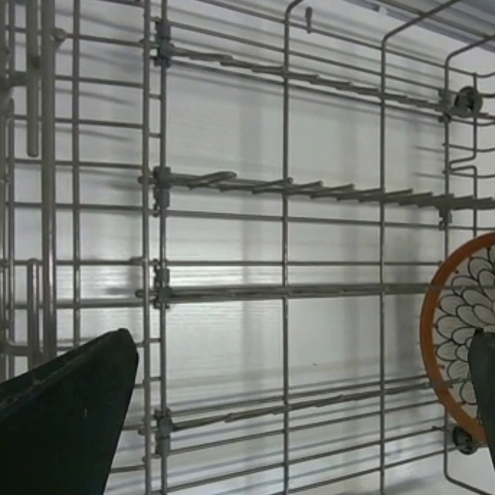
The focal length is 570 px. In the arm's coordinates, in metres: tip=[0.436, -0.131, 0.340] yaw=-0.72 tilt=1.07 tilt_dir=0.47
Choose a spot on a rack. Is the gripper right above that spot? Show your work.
Rack: at (241, 153)
Going straight down, the gripper lands at: (65, 326)
Error right in the image ~ 0.138 m
Error up in the image ~ 0.150 m
Image right, in the arm's axes = (cos(yaw), sin(yaw)) = (cos(-0.72), sin(-0.72)) = (0.752, -0.659)
Image up, in the arm's axes = (-sin(yaw), cos(yaw)) = (0.659, 0.752)
Move = error right * image right + error up * image up = 0.138 * (0.752, -0.659) + 0.150 * (0.659, 0.752) = (0.203, 0.022) m
Target = tip + move = (0.436, -0.131) + (0.203, 0.022) = (0.639, -0.109) m
Distance to move = sqrt(0.203**2 + 0.022**2) = 0.204 m
Lined up (within 0.02 m)? 0.204 >= 0.02, so no
